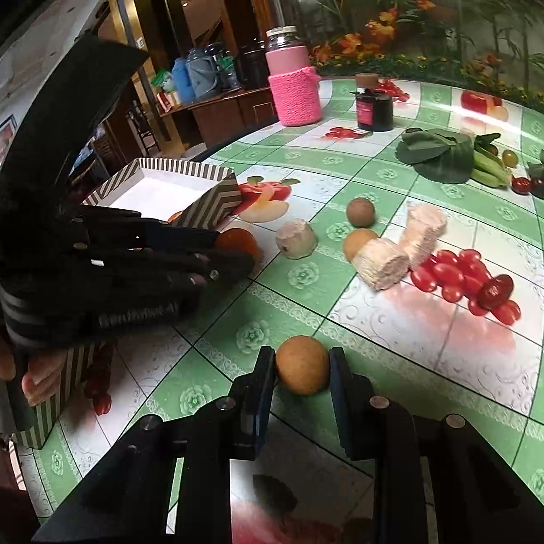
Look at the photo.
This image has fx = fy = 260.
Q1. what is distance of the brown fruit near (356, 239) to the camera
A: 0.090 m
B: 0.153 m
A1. B

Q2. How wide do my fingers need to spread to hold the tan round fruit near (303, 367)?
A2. 0.023 m

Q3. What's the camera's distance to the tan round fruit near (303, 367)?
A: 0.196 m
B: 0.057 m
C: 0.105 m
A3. C

